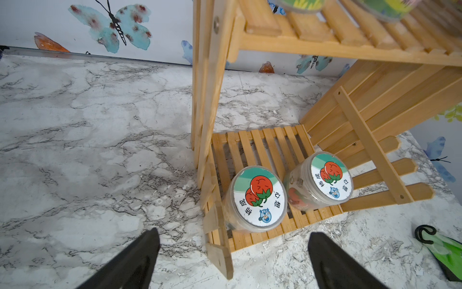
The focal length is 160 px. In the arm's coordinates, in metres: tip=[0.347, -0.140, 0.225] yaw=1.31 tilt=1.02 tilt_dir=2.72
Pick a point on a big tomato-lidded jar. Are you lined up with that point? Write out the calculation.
Big tomato-lidded jar: at (255, 197)
Where the gripper would land if lowered straight down: (202, 245)
Error right in the picture ≈ 0.058 m
Error up in the picture ≈ 0.052 m
Picture right, in the arm's axes = (cos(yaw), sin(yaw)) = (cos(1.31), sin(1.31)) = (0.258, 0.966)
Picture up, in the arm's axes = (-sin(yaw), cos(yaw)) = (-0.966, 0.258)
Move = error right · picture right + error up · picture up = 0.058 · (0.258, 0.966) + 0.052 · (-0.966, 0.258) = (-0.035, 0.069) m
New position = tip + move = (0.347, -0.140) + (-0.035, 0.069) = (0.312, -0.071) m
Distance to move = √((-0.035)² + 0.069²) = 0.077 m
Lined up (within 0.02 m)? 0.077 ≥ 0.02, so no
